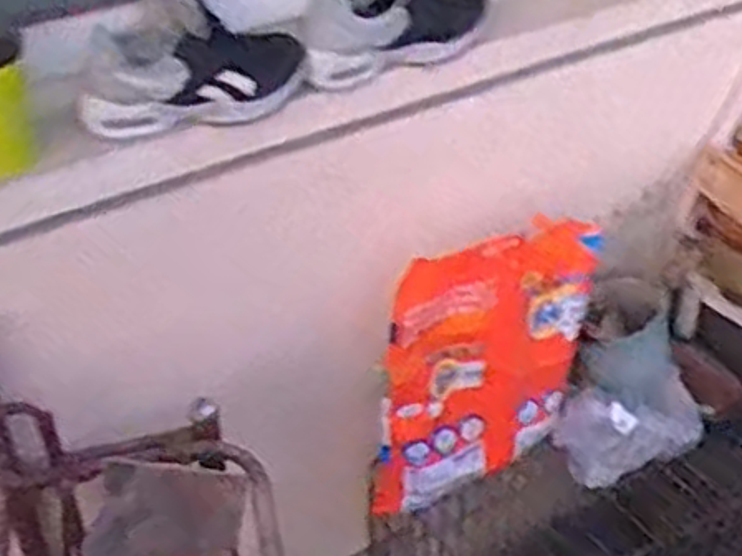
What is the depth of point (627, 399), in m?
1.475
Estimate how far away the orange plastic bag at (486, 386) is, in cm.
142.3
